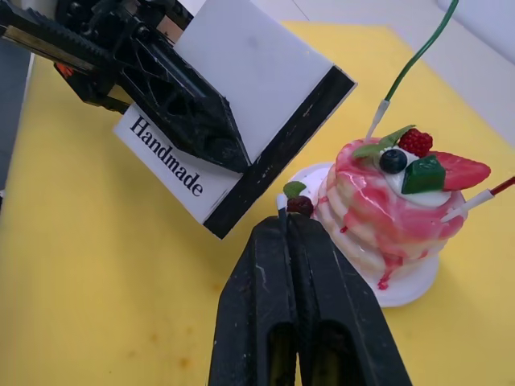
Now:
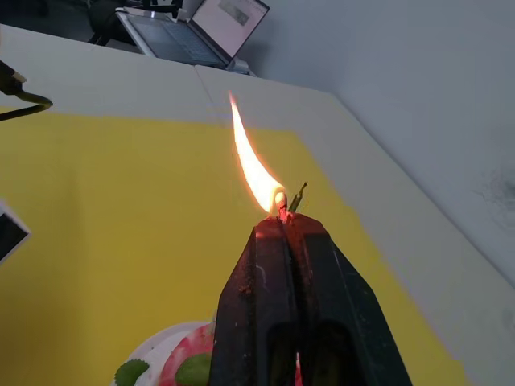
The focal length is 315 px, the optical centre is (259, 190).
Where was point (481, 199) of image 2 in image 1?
out of view
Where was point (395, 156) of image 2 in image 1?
[499, 45]
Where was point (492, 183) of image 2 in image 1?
out of view
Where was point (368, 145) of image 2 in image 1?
[466, 37]
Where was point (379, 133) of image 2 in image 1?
[478, 23]
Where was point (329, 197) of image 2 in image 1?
[434, 80]
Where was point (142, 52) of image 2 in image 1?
out of view
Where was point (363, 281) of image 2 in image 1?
on the gripper
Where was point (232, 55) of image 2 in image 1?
out of view
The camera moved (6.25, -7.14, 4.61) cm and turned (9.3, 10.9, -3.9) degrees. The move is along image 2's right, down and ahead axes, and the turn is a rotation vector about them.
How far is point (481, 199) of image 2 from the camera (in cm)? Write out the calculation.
In image 1: out of view, so can't triangulate
Depth by eye ≈ 52.3 cm
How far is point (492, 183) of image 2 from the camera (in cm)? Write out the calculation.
In image 1: out of view, so can't triangulate
Depth by eye ≈ 50.9 cm
